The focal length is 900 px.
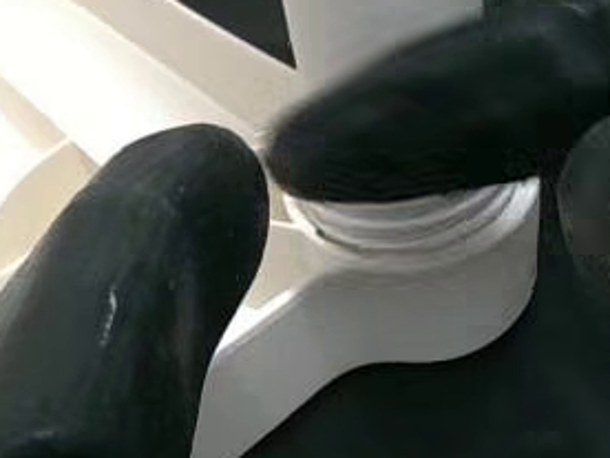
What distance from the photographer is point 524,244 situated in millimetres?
184

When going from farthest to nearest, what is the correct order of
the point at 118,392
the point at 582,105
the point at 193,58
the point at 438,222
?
the point at 193,58 → the point at 438,222 → the point at 582,105 → the point at 118,392

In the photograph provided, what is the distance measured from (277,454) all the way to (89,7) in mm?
163

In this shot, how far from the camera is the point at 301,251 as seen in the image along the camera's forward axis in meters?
0.175

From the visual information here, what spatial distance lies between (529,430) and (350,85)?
0.089m

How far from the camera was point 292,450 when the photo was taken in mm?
195

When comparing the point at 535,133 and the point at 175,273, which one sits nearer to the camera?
the point at 175,273

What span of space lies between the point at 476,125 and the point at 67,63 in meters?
0.181

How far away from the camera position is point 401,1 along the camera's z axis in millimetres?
143

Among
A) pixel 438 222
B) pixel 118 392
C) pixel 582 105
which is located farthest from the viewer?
pixel 438 222

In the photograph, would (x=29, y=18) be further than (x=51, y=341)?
Yes

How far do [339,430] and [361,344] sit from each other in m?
0.019

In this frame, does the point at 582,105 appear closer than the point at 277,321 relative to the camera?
Yes

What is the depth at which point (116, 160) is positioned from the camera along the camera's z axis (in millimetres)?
93

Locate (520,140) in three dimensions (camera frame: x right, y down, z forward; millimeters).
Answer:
(29, -12, 122)

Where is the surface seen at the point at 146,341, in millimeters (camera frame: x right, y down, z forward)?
(-12, 8, 68)

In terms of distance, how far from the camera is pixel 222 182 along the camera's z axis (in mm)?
92

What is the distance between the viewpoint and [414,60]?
127 millimetres

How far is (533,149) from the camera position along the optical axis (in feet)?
0.403

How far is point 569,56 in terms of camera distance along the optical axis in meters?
0.119

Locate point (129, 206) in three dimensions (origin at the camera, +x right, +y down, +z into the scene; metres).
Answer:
(-0.015, -0.002, 0.078)

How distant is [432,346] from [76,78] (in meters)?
0.136

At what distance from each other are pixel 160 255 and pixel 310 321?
0.362 feet
